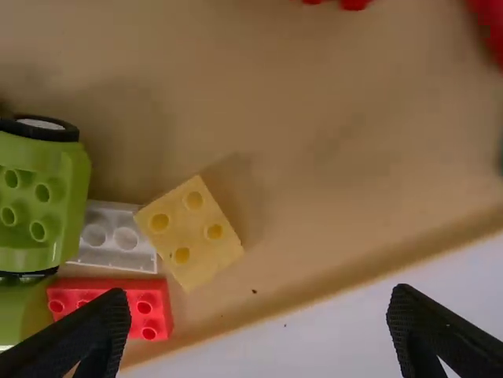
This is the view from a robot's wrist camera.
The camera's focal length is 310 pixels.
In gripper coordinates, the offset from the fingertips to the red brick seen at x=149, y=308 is 59 millimetres left, 55 millimetres down and 50 millimetres forward.
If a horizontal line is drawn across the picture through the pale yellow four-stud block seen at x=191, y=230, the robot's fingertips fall below it.
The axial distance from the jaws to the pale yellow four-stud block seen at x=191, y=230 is 41 millimetres.
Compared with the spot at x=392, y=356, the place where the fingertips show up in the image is higher.
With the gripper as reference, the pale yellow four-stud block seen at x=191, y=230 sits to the left.
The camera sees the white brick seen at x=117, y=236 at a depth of 151 millimetres.
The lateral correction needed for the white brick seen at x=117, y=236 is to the left.
